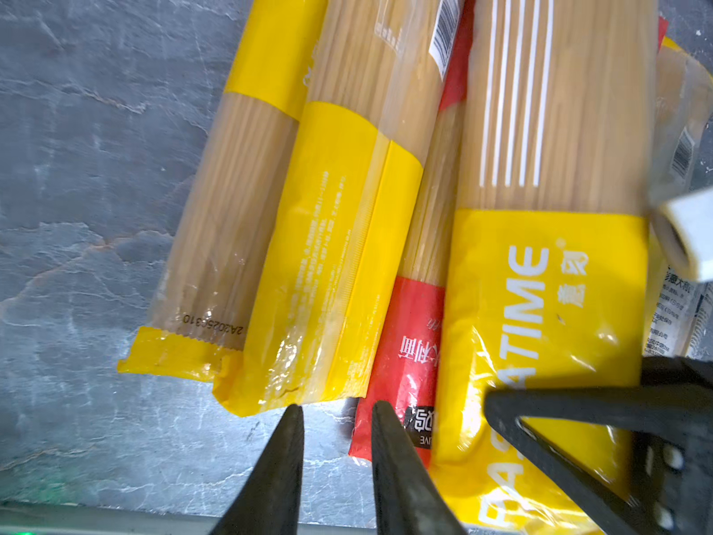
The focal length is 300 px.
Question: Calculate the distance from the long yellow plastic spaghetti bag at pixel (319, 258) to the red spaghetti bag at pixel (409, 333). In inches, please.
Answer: 2.8 in.

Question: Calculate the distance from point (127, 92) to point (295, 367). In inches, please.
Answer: 6.0 in.

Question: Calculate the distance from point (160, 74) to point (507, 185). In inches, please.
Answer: 7.2 in.

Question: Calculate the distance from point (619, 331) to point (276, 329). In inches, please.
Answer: 5.8 in.

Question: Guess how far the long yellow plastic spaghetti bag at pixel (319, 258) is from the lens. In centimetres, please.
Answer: 12.7 cm.

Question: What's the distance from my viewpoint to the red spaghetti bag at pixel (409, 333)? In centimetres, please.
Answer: 16.8 cm.

